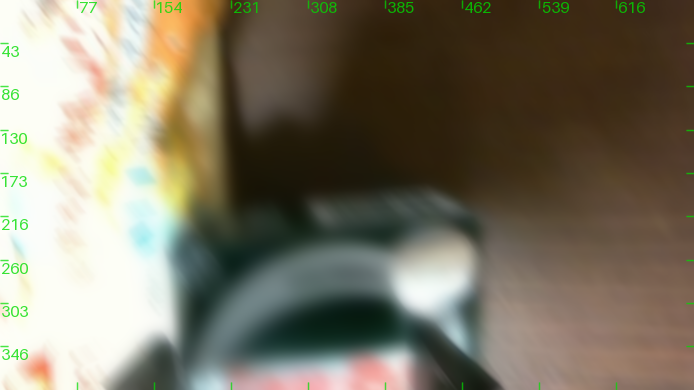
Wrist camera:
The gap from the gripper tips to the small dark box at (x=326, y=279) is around 2.0 centimetres.
